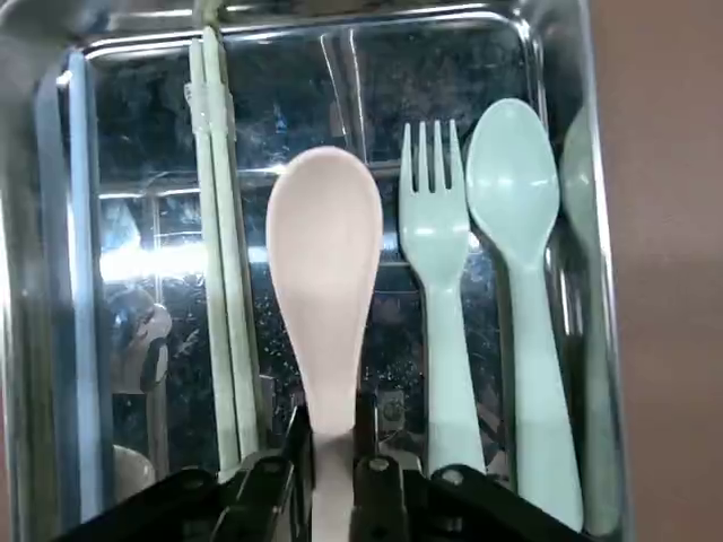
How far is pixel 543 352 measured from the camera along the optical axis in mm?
155

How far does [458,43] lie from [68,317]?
0.184 meters

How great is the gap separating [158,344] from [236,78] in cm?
10.9

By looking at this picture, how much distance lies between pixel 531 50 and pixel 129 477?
0.226m

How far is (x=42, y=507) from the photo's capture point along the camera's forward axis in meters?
0.158

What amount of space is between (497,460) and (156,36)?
0.687 feet

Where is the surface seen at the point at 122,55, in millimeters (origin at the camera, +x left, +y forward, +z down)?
(95, 172, -86)

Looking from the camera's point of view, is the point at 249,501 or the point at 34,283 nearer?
the point at 249,501

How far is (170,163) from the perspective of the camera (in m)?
0.171

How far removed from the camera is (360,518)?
0.081 meters

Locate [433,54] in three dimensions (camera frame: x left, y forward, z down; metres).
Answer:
(-0.027, 0.168, -0.084)

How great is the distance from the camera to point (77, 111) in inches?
6.74

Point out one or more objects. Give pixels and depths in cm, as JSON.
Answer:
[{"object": "pink spoon", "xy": [324, 272], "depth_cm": 14.2}, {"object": "cutlery box", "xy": [45, 226], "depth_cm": 16.8}, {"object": "pale spoon", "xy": [515, 215], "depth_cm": 15.5}, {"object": "fork", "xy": [435, 259], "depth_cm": 15.9}]

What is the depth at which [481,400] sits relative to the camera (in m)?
0.163

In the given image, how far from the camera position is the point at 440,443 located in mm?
160

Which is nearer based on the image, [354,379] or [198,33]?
[354,379]

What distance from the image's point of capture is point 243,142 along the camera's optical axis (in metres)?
0.171

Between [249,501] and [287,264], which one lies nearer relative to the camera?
[249,501]
